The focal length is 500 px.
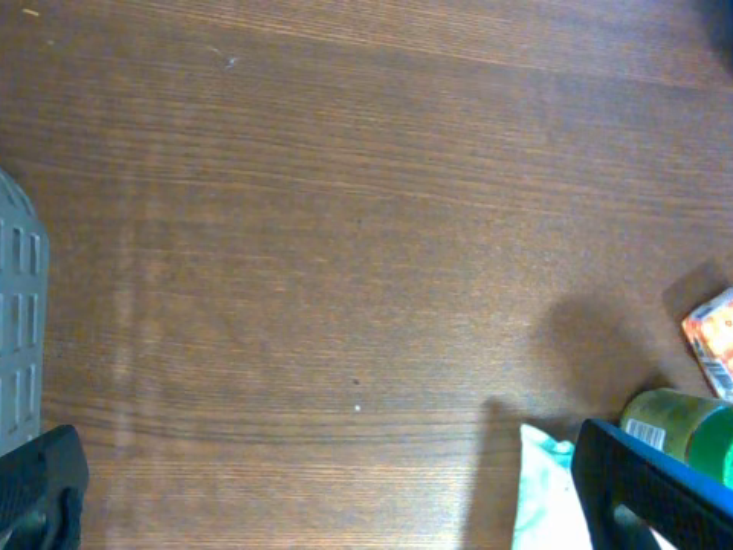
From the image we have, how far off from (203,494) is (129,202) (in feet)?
0.624

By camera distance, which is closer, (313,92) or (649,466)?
(649,466)

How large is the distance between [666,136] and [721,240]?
0.089 metres

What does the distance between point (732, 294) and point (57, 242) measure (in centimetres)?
45.6

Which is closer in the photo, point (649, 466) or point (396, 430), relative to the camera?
point (649, 466)

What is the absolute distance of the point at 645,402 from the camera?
1.147 ft

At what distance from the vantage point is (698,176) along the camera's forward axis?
38.8 cm

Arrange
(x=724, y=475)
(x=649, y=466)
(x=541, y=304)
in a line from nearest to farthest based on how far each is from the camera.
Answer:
(x=649, y=466) → (x=724, y=475) → (x=541, y=304)

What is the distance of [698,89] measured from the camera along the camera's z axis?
1.285 feet

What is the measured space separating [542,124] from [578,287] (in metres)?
0.120

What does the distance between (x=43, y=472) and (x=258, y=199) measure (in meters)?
0.258

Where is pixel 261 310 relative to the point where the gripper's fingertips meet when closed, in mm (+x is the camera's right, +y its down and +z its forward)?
(-60, -11, 223)

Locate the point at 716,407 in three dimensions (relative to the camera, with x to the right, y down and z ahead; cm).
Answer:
(21.0, 7.9, 31.0)

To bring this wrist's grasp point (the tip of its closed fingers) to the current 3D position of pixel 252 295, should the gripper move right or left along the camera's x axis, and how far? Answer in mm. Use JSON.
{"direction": "left", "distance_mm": 66}

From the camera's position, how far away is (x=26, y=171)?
0.959 ft

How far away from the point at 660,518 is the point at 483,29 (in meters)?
0.357

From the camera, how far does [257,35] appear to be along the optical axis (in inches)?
12.86

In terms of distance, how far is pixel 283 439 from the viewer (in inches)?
12.43

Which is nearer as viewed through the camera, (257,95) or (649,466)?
(649,466)

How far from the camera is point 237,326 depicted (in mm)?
314

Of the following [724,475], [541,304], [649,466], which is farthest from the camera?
[541,304]

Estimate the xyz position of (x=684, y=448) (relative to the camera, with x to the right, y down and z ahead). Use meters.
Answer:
(0.186, 0.102, 0.301)

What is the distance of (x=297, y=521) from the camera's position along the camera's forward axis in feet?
1.033

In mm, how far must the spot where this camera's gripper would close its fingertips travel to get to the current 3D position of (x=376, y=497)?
257

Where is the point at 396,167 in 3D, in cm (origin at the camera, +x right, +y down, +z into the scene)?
(2.0, -7.3, 34.1)

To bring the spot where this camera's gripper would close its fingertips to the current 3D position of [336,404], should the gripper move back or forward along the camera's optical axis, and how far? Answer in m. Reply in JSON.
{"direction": "forward", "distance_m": 0.229}

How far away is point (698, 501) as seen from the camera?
7.0 centimetres
